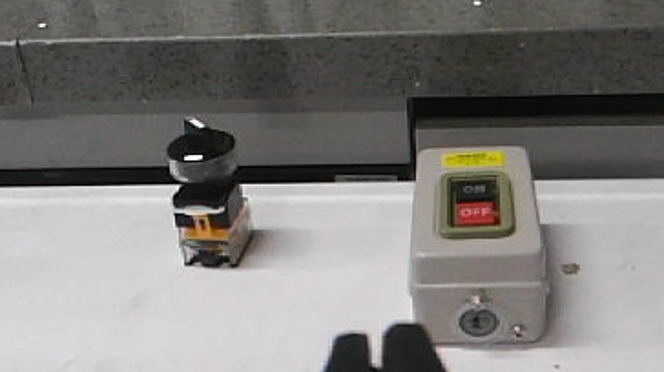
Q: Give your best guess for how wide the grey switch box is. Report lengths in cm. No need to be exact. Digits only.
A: 6
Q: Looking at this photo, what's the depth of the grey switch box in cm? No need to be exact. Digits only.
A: 38
